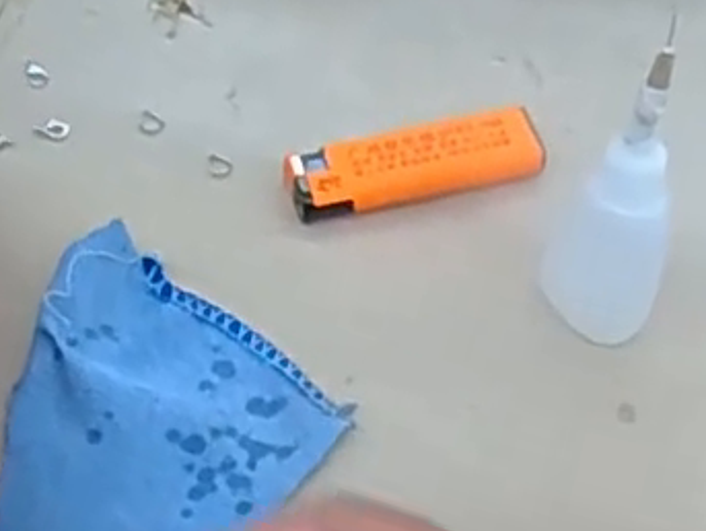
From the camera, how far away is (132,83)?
0.411 meters

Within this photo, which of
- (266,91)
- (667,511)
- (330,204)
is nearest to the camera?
(667,511)

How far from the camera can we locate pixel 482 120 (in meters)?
0.396

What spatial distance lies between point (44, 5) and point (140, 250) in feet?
0.397

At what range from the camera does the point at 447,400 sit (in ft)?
1.144

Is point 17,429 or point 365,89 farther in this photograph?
point 365,89

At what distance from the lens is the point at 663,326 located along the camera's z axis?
36.6 centimetres

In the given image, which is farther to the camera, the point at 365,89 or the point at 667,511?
the point at 365,89

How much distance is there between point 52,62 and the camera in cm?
41.5

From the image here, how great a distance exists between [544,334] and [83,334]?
13.5 centimetres

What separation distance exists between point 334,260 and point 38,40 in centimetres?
14.0

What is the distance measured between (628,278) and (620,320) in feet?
0.045

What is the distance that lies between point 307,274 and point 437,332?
1.71 inches

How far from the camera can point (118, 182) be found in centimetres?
38.5

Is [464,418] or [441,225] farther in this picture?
[441,225]

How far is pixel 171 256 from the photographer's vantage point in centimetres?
36.8

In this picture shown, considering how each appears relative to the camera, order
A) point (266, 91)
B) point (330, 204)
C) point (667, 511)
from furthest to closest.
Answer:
point (266, 91)
point (330, 204)
point (667, 511)

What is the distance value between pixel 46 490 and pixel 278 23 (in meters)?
0.195

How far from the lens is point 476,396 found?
350mm

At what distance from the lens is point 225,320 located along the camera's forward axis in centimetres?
35.4

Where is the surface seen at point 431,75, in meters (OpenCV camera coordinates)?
(0.027, -0.066, 0.428)

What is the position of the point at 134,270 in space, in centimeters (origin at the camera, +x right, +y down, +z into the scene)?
(-6.6, 0.2, 36.3)

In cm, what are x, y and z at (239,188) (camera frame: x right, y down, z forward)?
(-3.7, -2.5, 38.9)
